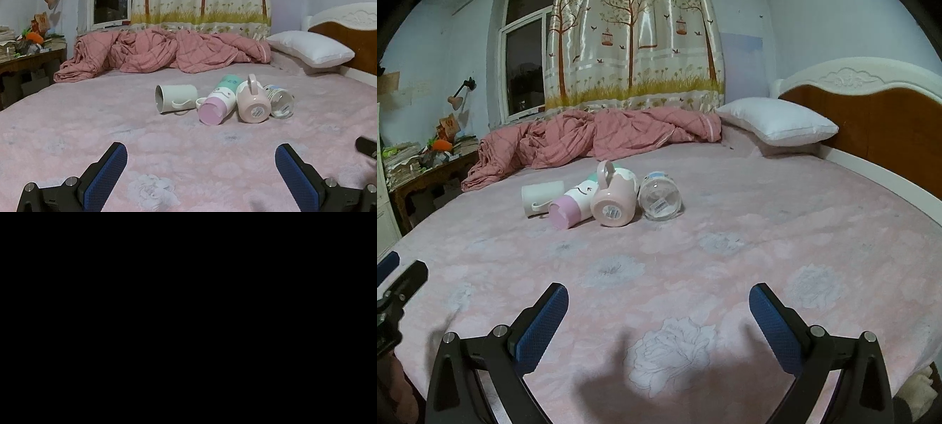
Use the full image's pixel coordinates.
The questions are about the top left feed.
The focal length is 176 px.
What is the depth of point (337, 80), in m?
0.807
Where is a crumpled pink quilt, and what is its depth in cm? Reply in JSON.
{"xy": [158, 52], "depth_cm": 109.9}
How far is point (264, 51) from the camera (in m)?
1.271
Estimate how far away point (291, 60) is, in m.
1.105
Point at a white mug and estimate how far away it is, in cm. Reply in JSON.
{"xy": [175, 98], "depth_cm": 48.3}
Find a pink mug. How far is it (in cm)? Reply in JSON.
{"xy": [253, 102], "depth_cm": 40.9}
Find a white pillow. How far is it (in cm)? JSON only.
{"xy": [312, 51], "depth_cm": 85.4}
